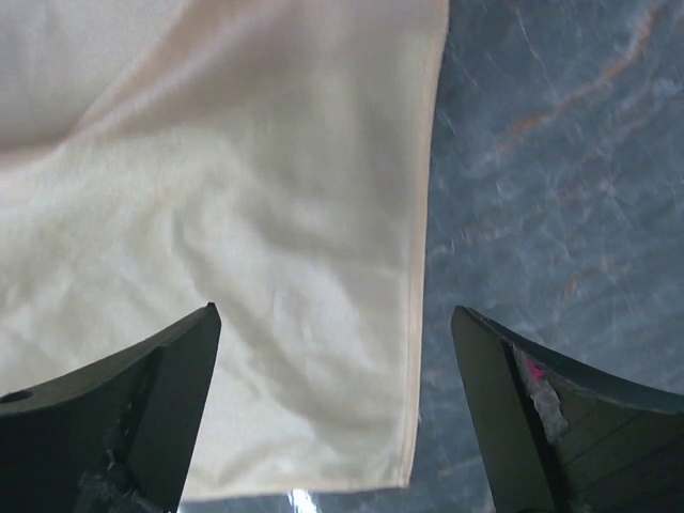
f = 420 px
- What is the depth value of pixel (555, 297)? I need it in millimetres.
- 219 mm.
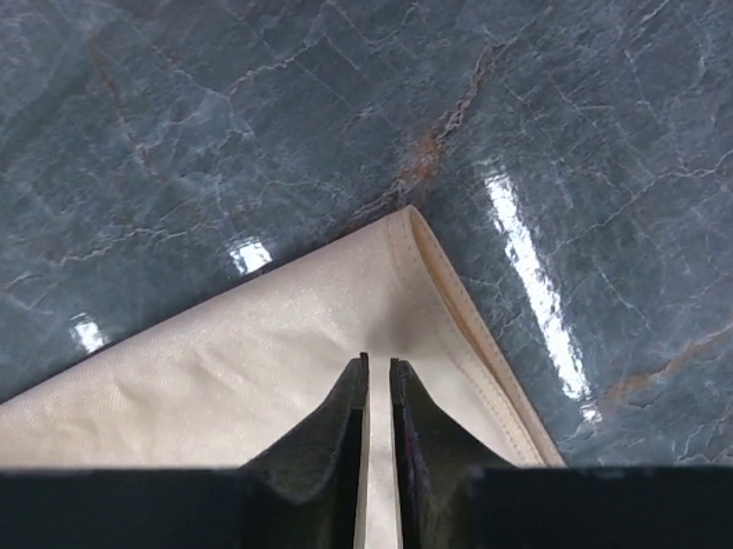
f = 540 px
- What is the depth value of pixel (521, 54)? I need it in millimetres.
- 149 mm.
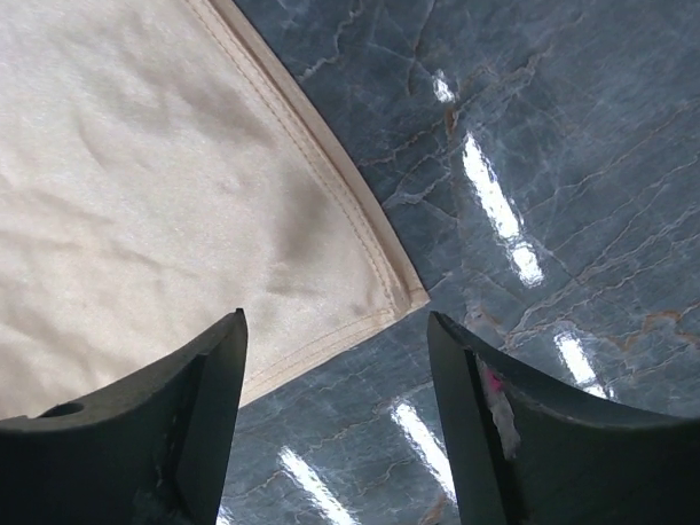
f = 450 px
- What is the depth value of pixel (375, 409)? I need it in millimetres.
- 215 mm.
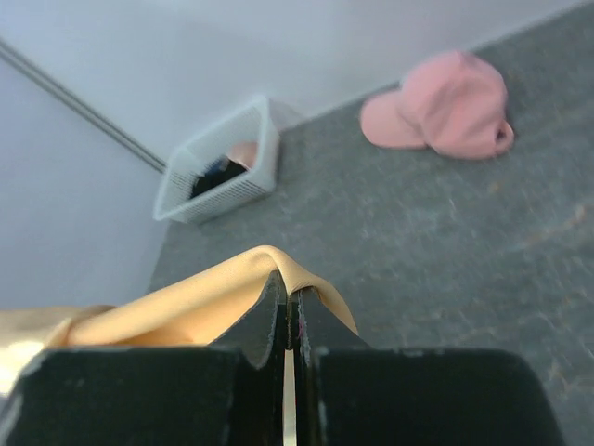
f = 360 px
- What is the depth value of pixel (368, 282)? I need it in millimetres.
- 581 mm.
